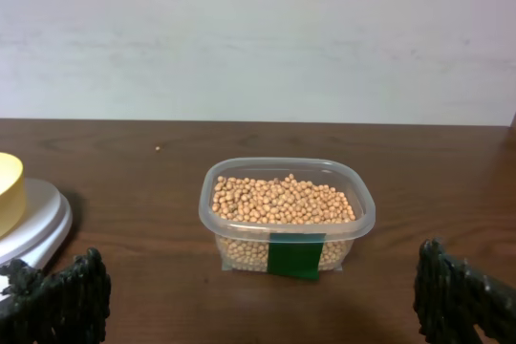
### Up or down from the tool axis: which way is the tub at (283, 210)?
down

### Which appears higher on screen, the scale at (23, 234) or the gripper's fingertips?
the scale at (23, 234)

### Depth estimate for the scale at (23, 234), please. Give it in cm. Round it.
28 centimetres

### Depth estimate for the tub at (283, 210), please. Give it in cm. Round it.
29 centimetres

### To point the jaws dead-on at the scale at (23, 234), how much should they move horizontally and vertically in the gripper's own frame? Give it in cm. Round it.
21 centimetres left and 10 centimetres down

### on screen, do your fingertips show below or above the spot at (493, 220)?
below

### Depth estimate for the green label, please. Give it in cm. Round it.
27 centimetres

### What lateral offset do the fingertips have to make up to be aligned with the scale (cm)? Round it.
21 centimetres left

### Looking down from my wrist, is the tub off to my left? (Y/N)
N

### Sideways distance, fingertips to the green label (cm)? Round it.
3 centimetres right

